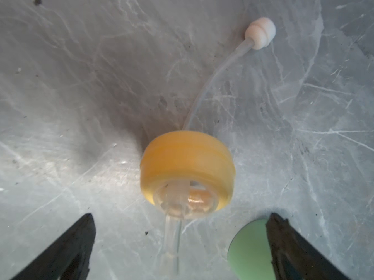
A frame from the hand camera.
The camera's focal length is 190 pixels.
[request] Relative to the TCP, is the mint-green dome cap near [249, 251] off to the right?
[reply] yes
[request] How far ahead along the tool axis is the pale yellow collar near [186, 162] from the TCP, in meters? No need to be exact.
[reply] 0.02 meters
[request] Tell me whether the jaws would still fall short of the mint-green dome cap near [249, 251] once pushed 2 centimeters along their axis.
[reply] yes
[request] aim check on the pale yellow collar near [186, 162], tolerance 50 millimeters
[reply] yes
